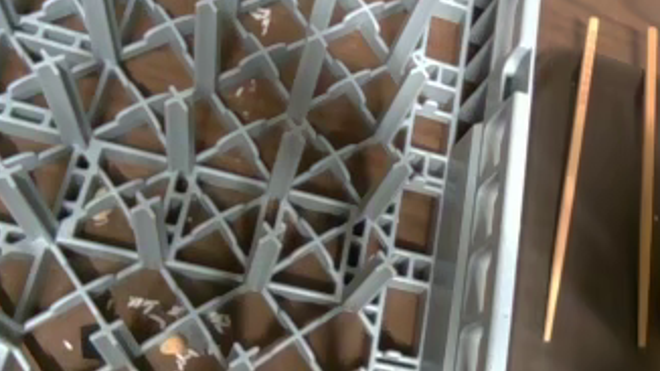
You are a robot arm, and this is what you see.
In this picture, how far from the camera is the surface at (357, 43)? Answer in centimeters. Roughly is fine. 43 cm
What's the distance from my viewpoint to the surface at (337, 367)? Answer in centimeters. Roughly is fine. 35 cm
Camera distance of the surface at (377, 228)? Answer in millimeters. 379 mm
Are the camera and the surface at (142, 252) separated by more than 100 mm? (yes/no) Yes
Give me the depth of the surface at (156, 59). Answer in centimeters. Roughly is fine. 40 cm
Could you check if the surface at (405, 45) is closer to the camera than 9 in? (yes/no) No
